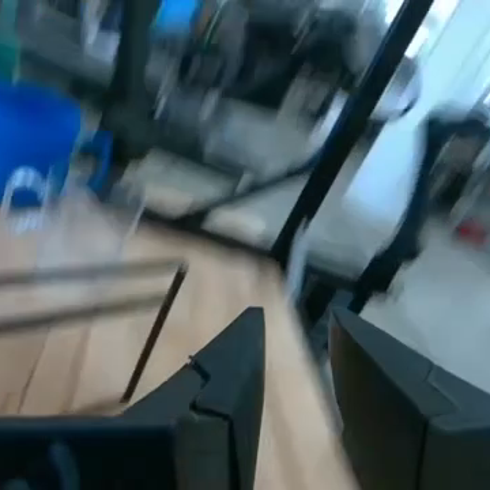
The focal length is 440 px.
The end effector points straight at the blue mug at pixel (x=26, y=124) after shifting 0.215 m left and 0.027 m up.
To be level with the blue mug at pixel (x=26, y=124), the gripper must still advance 0.301 m.
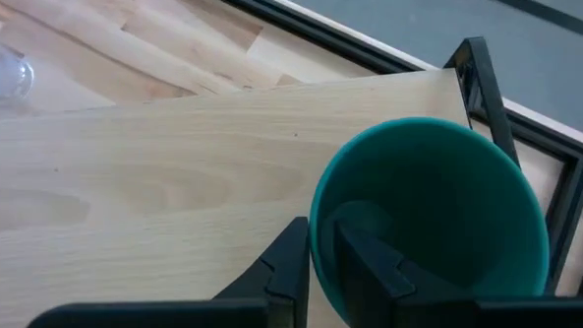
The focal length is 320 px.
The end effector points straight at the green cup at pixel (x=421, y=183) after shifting 0.043 m right and 0.005 m up.
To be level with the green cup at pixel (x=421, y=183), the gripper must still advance 0.033 m.
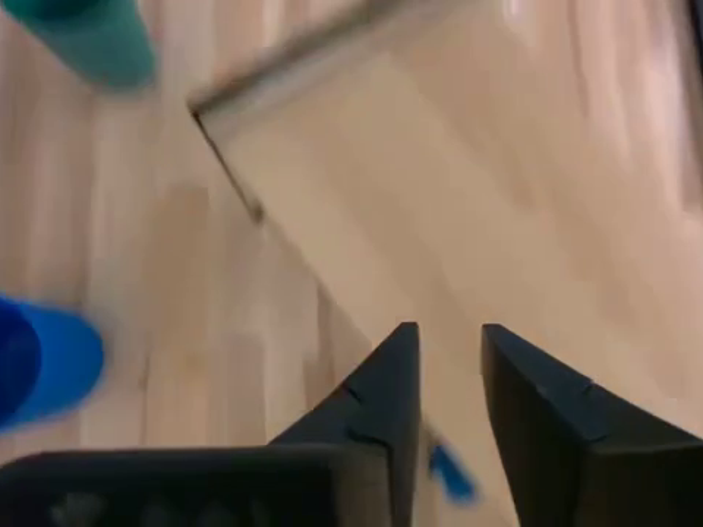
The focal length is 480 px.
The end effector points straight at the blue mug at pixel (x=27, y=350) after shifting 0.300 m left and 0.128 m down.
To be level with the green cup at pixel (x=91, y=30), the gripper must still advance 0.258 m.
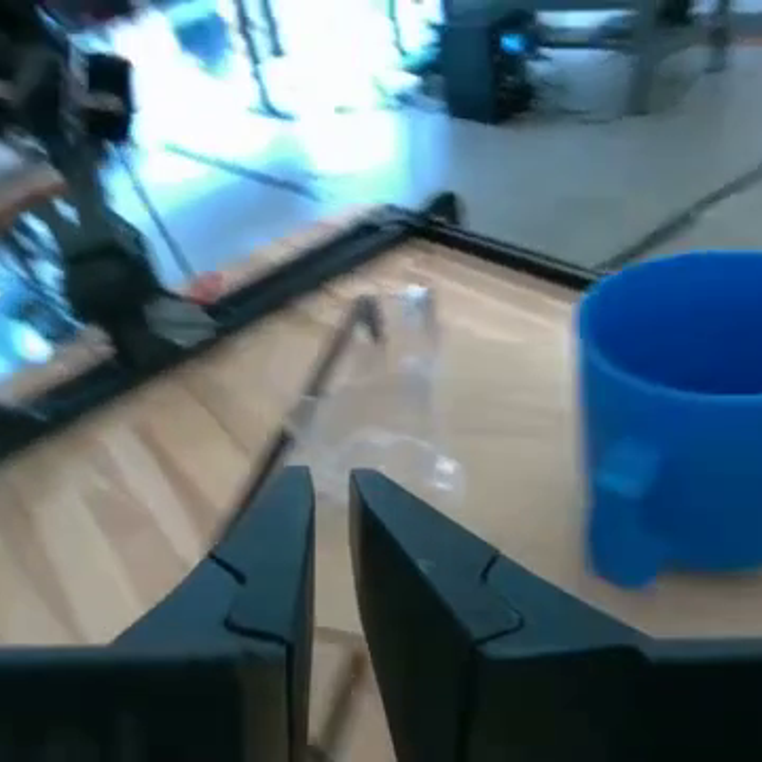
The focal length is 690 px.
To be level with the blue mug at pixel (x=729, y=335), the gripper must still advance 0.140 m.
